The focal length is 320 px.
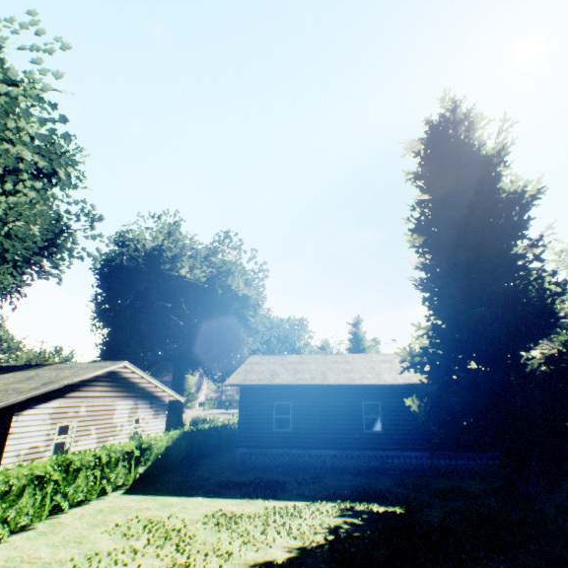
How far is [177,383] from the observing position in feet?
122

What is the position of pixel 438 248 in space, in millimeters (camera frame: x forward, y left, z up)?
(15233, -7534, 1707)

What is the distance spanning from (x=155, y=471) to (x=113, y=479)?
346 cm

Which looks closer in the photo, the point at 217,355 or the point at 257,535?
the point at 257,535

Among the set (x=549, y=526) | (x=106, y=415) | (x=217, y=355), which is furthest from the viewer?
(x=217, y=355)

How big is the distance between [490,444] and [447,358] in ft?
12.6

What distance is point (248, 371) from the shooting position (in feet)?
66.5

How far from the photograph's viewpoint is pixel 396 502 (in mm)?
12248

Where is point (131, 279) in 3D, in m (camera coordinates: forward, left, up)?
(27.74, 13.25, 0.39)

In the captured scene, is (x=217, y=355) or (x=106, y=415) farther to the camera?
(x=217, y=355)

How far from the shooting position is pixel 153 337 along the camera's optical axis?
3162 centimetres

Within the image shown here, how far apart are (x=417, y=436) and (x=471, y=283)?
8.63 metres

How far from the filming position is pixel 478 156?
16029mm

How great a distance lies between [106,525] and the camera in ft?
34.1

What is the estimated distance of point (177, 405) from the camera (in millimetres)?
36498

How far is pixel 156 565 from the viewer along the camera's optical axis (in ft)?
26.0

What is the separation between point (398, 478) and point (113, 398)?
16.2 m

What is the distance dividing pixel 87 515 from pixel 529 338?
18.9 metres

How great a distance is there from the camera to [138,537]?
367 inches

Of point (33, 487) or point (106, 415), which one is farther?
point (106, 415)

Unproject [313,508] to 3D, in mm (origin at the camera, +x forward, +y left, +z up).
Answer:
(11732, -1083, -8298)

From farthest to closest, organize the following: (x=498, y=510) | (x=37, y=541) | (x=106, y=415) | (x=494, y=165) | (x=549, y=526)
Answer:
(x=106, y=415) > (x=494, y=165) > (x=498, y=510) > (x=549, y=526) > (x=37, y=541)

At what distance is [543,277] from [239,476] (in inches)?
664
